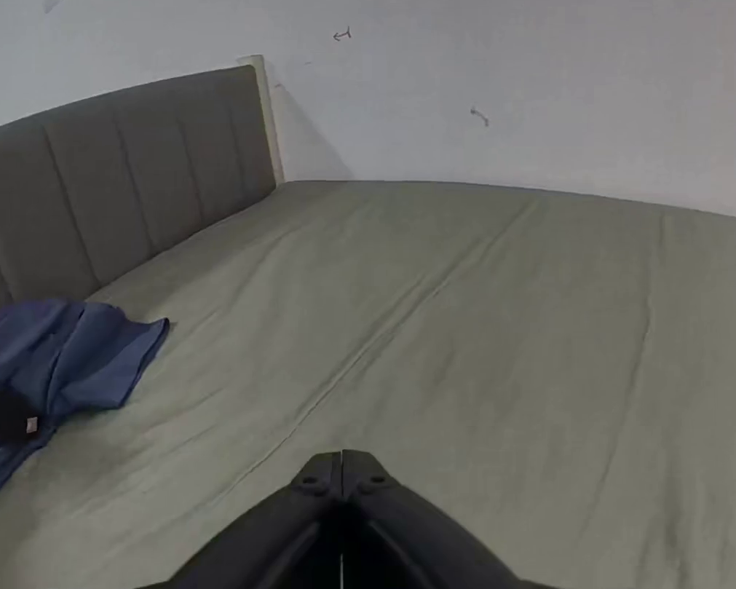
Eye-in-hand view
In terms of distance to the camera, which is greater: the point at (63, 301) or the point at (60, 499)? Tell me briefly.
The point at (63, 301) lies farther out.
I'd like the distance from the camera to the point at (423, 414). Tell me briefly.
Roughly 379mm from the viewpoint.
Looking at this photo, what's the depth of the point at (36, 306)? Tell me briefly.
The camera is 542mm from the point at (36, 306).
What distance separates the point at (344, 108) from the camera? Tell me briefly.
Somewhere near 1019mm.
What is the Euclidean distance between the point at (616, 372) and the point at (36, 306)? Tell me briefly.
833mm or so.
